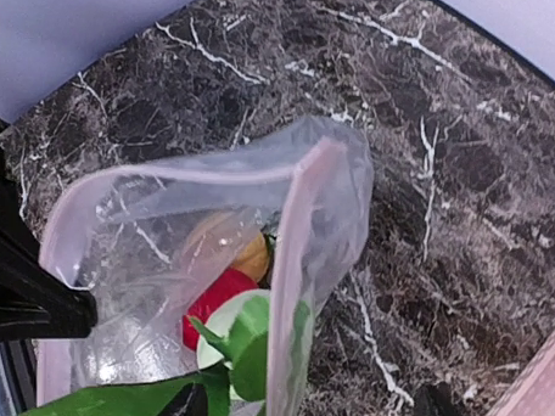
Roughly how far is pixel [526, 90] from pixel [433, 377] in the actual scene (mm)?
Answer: 353mm
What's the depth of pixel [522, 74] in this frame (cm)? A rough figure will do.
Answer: 44cm
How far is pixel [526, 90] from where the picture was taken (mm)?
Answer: 431mm
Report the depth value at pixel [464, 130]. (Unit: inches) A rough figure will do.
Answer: 17in
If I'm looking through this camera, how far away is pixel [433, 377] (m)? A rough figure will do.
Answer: 0.32m
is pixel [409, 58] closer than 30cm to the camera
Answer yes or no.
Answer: no
